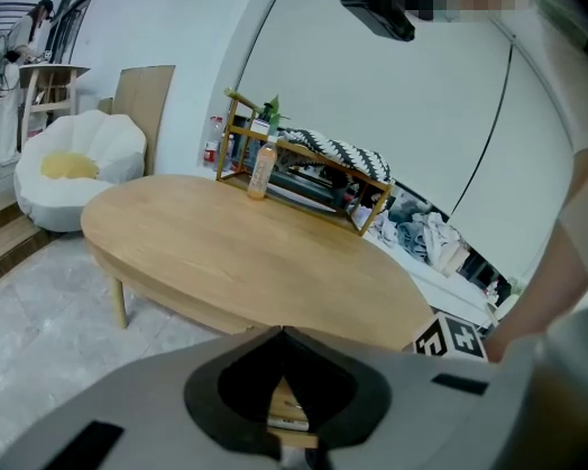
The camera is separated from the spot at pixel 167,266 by 9 inches.
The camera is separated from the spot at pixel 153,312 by 19 inches.
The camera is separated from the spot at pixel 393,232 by 43 inches.
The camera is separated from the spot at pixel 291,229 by 20 inches.
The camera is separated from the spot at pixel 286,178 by 49 inches.
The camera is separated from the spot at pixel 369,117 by 35 inches.
